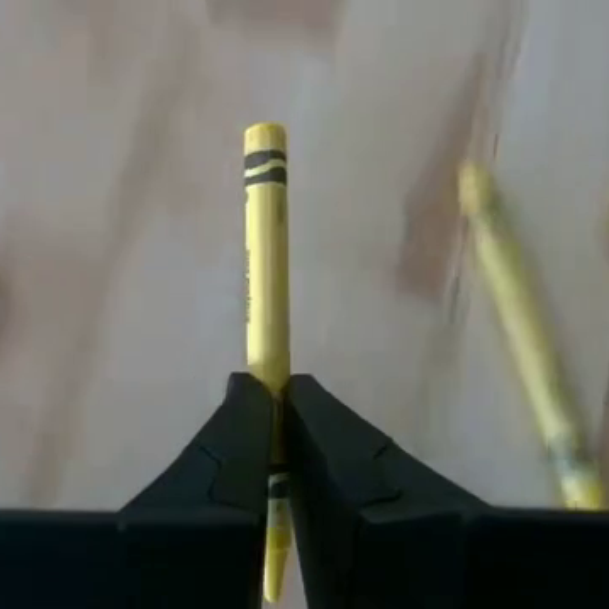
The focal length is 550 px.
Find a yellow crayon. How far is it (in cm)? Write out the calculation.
Pixel: (530, 340)
Edge pixels: (507, 346), (549, 331)
Span in pixels = sqrt((549 - 507)^2 + (346 - 331)^2) = 45 px
Real span: about 1.1 cm
Distance from the camera = focal length * real span / span in pixels = 550 * 1.1 / 45 = 13.4 cm
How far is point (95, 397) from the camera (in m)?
0.132
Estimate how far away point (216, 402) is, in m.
0.132
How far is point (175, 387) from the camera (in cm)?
13.3
